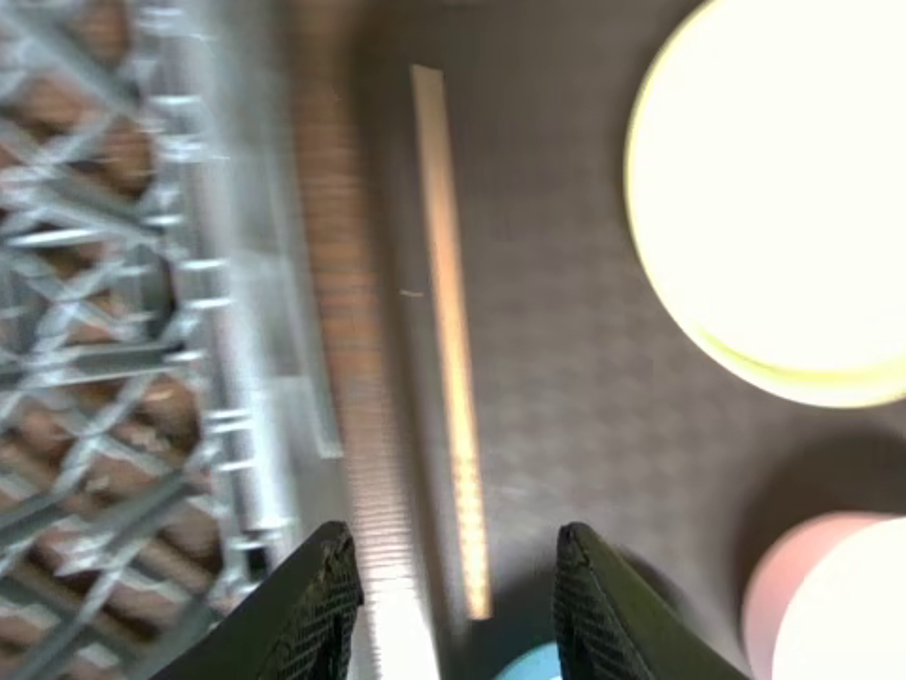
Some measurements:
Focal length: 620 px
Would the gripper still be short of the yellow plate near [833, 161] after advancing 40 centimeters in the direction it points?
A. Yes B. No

B

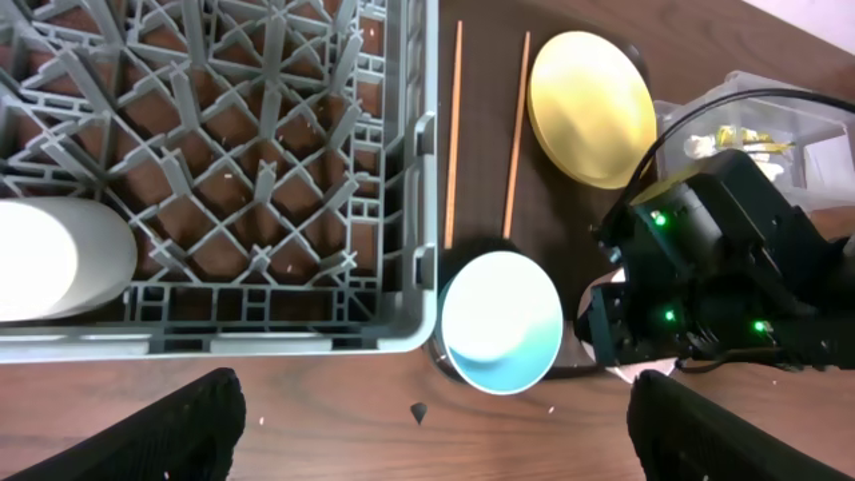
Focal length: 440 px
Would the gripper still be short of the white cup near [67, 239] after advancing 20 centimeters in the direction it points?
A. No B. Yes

A

